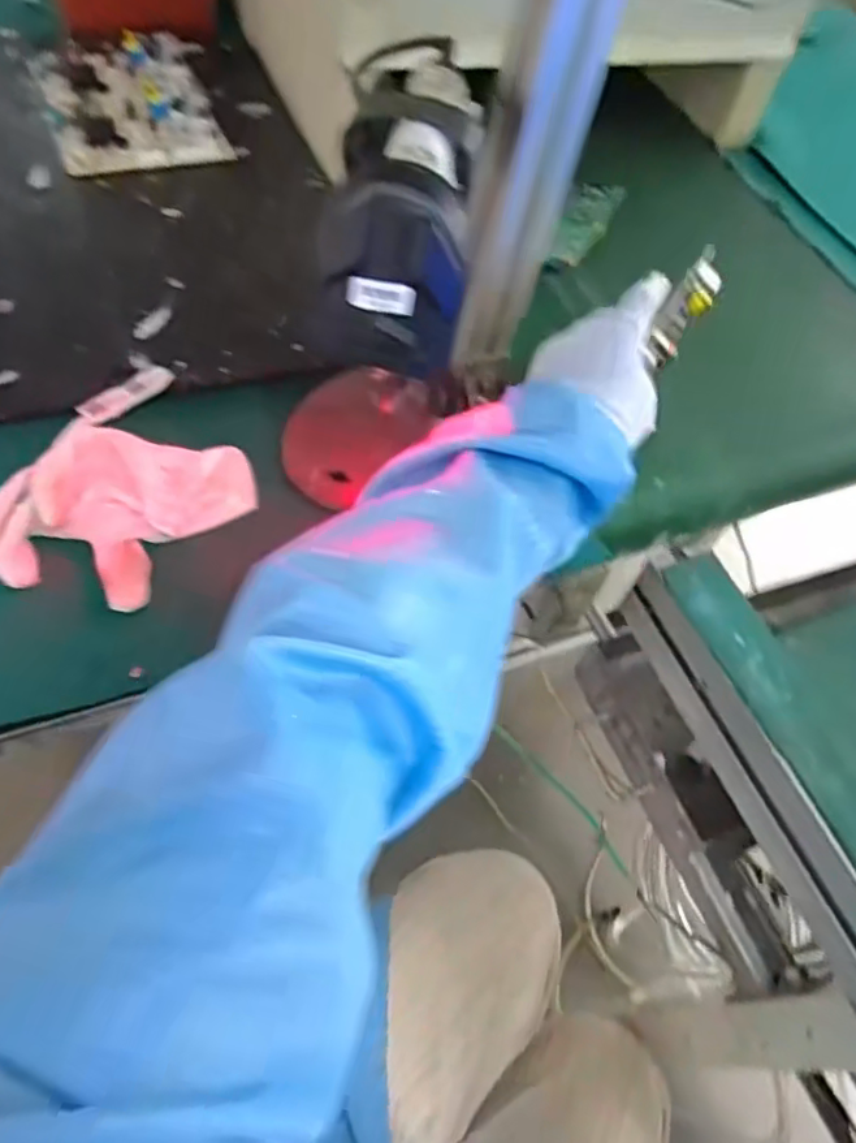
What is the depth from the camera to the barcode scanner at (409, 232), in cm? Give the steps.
Edges: (430, 50), (397, 369)
Real size across the line of sight ~ 15.2 cm
Size in pixels = sqrt((430 - 397)**2 + (369 - 50)**2) = 321 px
Focal length ~ 740 px
Distance = focal length * real size / size in pixels = 740 * 15.2 / 321 = 35.0 cm
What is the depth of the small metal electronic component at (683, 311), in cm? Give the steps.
Edges: (710, 245), (653, 372)
Real size across the line of sight ~ 9.6 cm
Size in pixels = sqrt((710 - 653)**2 + (372 - 245)**2) = 139 px
Distance = focal length * real size / size in pixels = 740 * 9.6 / 139 = 51.1 cm
